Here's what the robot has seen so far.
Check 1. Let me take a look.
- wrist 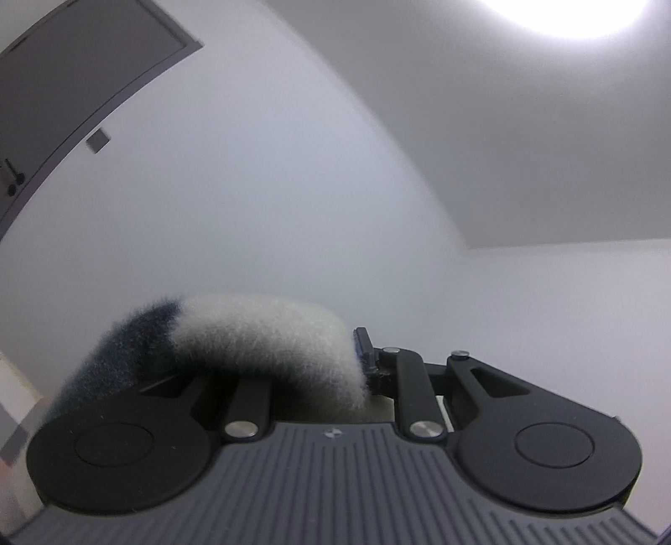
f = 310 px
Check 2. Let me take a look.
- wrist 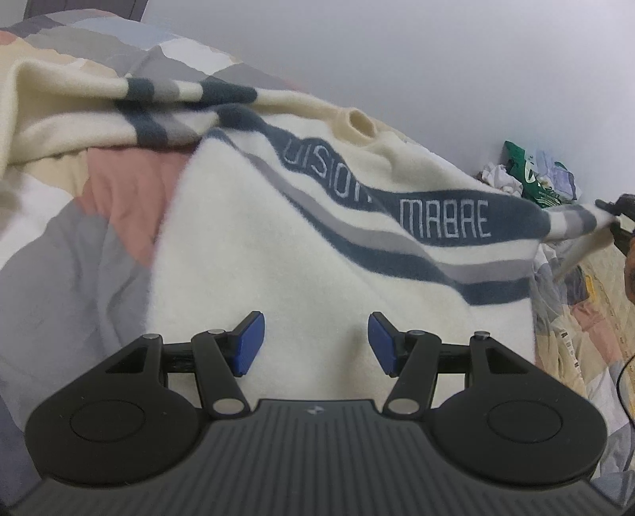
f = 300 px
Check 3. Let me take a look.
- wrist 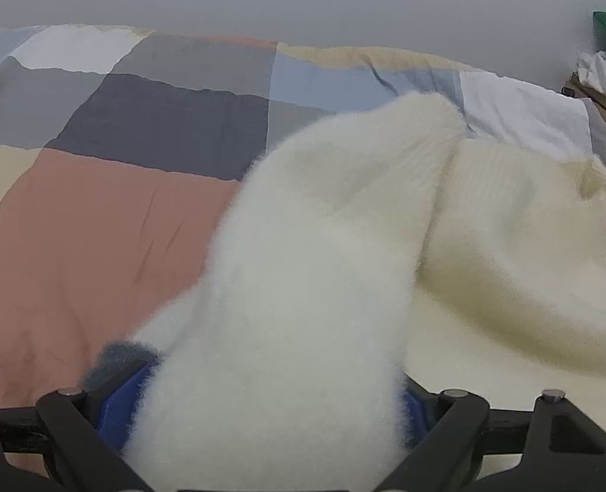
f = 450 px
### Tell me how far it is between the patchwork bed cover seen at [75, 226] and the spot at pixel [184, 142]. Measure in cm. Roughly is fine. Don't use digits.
thirteen centimetres

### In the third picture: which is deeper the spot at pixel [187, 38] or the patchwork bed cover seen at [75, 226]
the spot at pixel [187, 38]

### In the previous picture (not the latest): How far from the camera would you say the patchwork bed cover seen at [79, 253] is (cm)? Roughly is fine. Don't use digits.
seventeen centimetres

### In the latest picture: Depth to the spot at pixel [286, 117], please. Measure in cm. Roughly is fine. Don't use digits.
forty-three centimetres

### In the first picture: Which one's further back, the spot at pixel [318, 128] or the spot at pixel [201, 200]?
the spot at pixel [318, 128]

